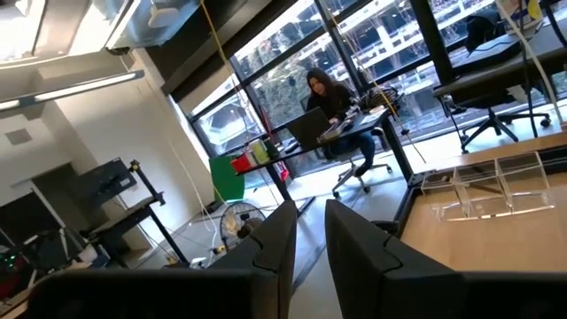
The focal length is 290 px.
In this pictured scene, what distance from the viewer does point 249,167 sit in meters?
2.75

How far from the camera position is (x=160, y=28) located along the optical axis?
135.93 inches

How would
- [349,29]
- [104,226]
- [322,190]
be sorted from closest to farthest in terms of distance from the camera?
[104,226], [349,29], [322,190]

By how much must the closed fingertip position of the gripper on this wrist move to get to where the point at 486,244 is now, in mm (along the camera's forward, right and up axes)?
(340, 308, -110)

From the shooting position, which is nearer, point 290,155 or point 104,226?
point 290,155

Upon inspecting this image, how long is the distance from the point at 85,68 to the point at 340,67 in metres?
3.21

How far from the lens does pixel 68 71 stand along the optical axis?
347.6cm

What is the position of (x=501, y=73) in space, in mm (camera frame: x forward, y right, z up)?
(780, 593, 243)

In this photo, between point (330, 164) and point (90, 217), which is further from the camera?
point (330, 164)

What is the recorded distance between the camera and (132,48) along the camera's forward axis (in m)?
3.90

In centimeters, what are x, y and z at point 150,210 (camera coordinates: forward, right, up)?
(292.3, -139.1, -49.2)

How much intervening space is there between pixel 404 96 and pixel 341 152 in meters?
1.03

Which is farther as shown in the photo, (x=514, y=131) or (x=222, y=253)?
(x=222, y=253)

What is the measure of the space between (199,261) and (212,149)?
2.20m

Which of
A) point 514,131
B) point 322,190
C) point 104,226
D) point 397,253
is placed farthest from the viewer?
point 322,190

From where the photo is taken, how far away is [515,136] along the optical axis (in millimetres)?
2075

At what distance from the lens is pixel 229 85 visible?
4.10 m

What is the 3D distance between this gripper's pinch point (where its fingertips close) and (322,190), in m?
3.47

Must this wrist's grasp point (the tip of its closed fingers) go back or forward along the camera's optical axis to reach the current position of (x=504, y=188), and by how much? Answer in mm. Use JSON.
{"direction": "forward", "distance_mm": 415}

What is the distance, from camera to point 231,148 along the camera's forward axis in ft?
14.94

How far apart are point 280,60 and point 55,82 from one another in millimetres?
2695

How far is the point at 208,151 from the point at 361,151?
284.5 centimetres

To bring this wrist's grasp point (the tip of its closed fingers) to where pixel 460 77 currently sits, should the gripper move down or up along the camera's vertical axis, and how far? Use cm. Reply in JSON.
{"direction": "up", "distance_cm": 28.7}

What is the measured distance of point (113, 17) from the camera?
2.84m

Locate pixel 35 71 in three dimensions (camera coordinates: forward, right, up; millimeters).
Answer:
(3275, -2887, 1051)

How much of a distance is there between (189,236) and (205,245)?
2.322 feet

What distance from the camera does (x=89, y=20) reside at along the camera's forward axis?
2736 millimetres
